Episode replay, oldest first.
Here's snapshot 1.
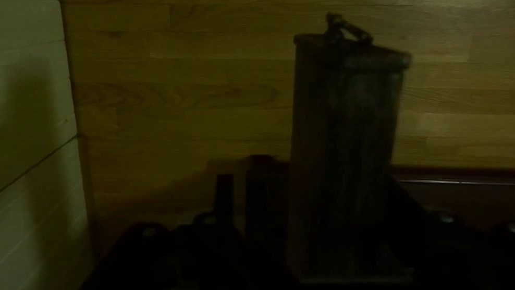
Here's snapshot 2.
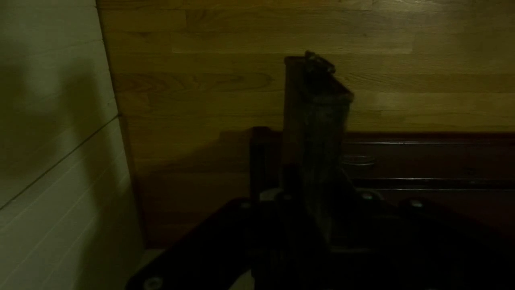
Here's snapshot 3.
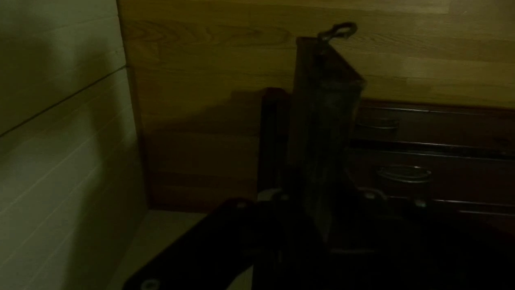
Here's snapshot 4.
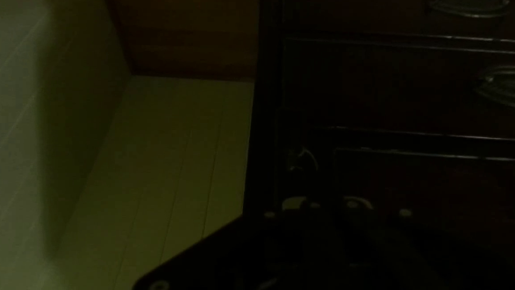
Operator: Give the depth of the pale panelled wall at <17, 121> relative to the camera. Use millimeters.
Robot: 636
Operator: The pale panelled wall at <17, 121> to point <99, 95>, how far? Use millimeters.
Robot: 291
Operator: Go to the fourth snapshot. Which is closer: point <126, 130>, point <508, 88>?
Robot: point <508, 88>
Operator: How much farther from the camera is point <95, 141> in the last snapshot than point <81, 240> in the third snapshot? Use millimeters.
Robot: 142
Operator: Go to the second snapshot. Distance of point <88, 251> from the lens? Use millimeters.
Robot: 794
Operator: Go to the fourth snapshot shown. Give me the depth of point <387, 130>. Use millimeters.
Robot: 254
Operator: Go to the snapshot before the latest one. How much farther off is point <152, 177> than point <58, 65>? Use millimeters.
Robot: 469
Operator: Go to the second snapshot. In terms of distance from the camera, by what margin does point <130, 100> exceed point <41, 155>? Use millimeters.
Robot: 299
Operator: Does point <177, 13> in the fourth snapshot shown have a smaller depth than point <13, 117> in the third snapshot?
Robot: no
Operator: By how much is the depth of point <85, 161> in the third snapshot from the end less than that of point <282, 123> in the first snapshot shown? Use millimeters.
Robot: 129
